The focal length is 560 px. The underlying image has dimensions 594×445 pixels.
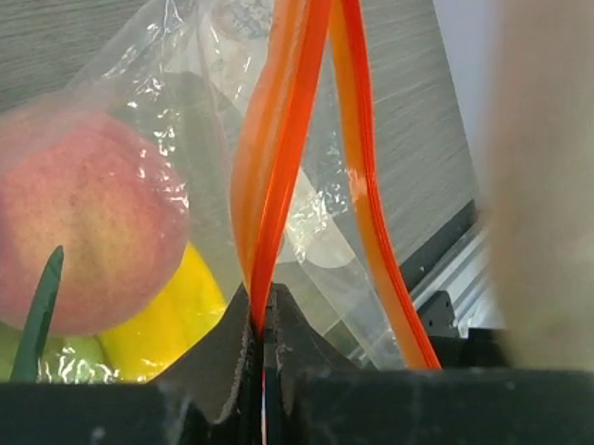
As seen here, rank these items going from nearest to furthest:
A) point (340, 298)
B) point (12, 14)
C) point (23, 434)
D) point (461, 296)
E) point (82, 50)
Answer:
point (23, 434), point (12, 14), point (82, 50), point (340, 298), point (461, 296)

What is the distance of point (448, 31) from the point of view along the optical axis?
0.658 meters

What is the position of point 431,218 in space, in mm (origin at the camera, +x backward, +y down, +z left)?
(-592, -4, -142)

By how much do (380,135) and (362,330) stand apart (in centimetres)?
18.4

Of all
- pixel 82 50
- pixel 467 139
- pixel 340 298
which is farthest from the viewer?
pixel 467 139

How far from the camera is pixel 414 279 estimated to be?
566mm

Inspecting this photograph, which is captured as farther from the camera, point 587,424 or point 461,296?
point 461,296

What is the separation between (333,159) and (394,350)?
7.10 inches

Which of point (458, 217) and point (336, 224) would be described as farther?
point (458, 217)

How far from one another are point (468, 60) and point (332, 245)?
0.341 m

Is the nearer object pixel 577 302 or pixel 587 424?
pixel 587 424

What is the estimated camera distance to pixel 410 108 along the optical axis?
1.892ft

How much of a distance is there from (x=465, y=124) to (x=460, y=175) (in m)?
0.070

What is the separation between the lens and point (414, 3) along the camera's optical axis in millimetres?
602

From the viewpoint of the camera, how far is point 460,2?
0.650 m

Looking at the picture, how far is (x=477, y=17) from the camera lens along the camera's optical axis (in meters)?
0.648

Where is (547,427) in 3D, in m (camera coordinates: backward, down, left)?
(-0.033, 0.012, -0.015)

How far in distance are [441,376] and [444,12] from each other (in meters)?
0.688

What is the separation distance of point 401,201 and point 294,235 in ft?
0.543

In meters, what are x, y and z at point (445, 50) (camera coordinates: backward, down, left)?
(-0.654, -0.201, -0.173)

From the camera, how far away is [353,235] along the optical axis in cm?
47.9

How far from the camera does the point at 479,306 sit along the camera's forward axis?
661mm

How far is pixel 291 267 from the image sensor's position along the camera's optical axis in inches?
16.55
